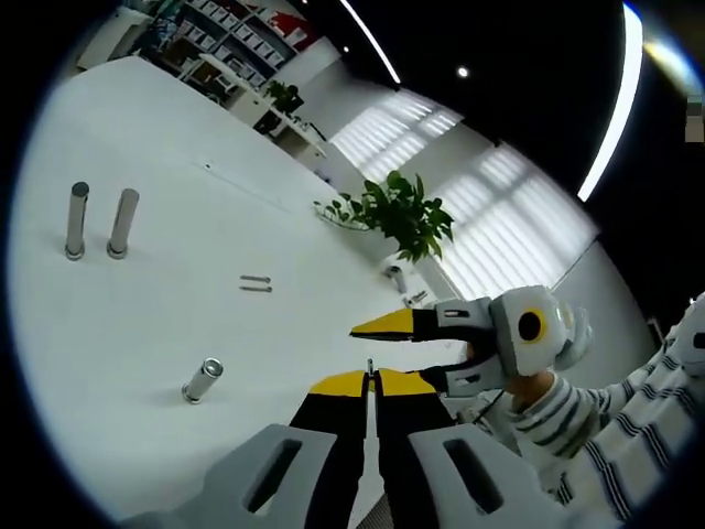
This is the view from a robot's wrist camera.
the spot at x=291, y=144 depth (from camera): 303 cm.
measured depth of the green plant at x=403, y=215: 81 cm.
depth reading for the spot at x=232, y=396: 16 cm.
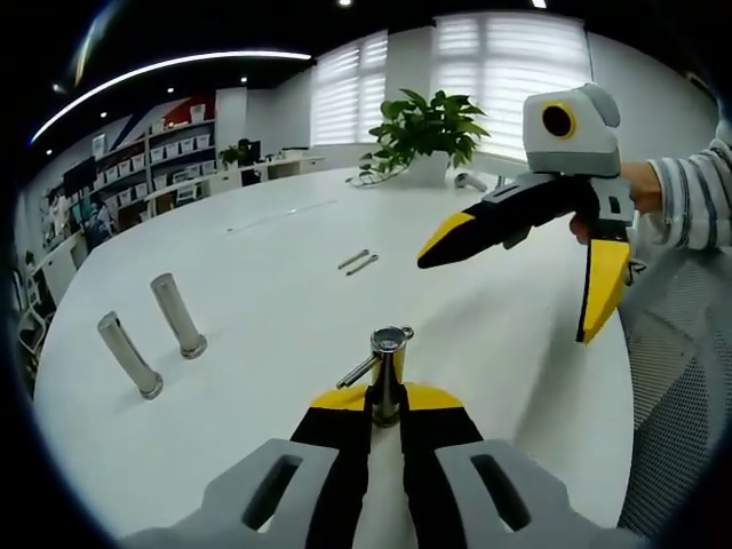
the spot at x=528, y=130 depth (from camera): 13 cm.
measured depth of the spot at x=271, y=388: 13 cm.
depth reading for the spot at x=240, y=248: 31 cm.
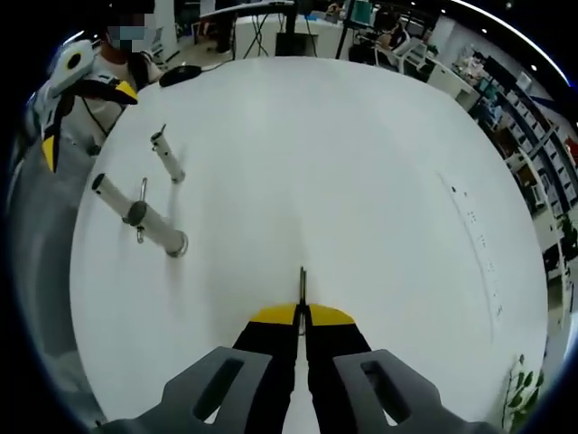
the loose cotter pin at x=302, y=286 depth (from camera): 15 cm.
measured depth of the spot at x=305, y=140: 22 cm.
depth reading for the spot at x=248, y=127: 22 cm.
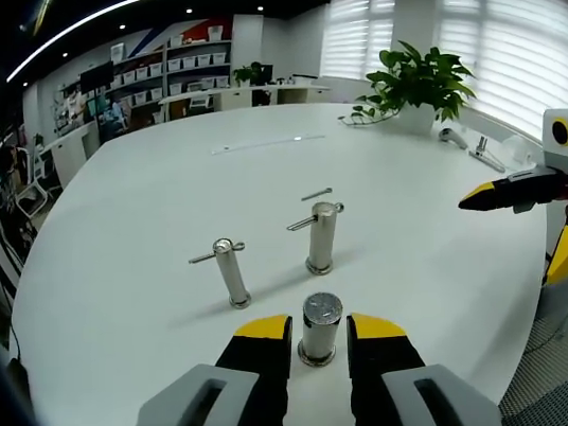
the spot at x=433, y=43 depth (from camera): 158 cm.
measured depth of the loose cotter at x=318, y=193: 31 cm.
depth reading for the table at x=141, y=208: 30 cm.
